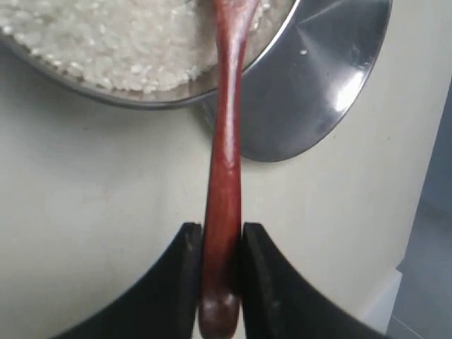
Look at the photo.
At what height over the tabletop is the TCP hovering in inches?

3.9in

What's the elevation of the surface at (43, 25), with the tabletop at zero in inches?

2.3in

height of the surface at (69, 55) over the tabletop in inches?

2.3in

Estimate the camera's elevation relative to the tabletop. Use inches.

6.6in

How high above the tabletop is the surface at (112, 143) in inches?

0.0in

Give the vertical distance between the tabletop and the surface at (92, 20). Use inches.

2.3in

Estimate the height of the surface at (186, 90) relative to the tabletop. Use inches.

2.3in

